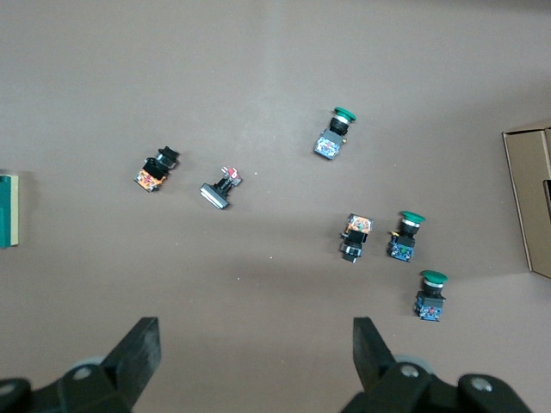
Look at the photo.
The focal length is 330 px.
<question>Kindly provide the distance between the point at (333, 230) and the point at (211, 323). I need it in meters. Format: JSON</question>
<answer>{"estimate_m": 0.269}</answer>
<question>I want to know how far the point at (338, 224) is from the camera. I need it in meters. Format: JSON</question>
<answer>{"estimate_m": 0.558}</answer>
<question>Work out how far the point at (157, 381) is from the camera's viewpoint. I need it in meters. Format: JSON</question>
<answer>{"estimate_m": 0.599}</answer>
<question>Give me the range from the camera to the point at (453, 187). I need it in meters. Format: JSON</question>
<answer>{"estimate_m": 0.547}</answer>
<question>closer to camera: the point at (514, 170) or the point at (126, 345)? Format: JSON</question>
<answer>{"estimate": "point at (126, 345)"}</answer>
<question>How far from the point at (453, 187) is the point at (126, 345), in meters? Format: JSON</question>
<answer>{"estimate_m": 0.553}</answer>
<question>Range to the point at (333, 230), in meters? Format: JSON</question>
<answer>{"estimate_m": 0.560}</answer>
